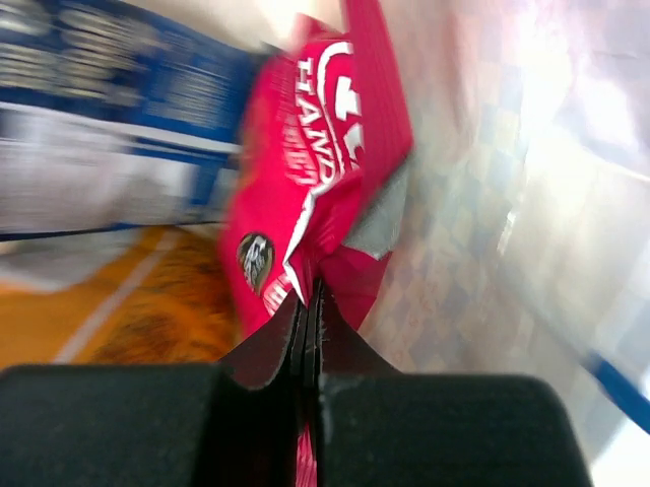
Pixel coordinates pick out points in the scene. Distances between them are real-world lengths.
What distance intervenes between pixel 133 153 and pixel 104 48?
0.188ft

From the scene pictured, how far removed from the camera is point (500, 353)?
0.267m

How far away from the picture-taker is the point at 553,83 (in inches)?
9.17

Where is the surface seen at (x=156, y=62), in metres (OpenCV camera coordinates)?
(-0.099, -0.105, 0.222)

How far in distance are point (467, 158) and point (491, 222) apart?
0.045 m

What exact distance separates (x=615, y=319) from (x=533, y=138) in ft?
0.392

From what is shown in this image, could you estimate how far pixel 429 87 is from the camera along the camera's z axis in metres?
0.261

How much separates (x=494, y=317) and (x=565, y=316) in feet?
0.138

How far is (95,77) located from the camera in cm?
20.5

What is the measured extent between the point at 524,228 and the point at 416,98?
0.110 metres

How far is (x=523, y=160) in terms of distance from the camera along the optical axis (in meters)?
0.246

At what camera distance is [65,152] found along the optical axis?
212 mm

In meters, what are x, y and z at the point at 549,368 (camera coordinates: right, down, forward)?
(0.142, 0.079, 0.254)

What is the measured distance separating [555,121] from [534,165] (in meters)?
0.028

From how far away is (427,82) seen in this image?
26.1 centimetres

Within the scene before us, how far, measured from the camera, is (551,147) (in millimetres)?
239

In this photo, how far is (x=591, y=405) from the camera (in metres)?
0.247

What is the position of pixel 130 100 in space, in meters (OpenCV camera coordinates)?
(-0.113, -0.082, 0.221)
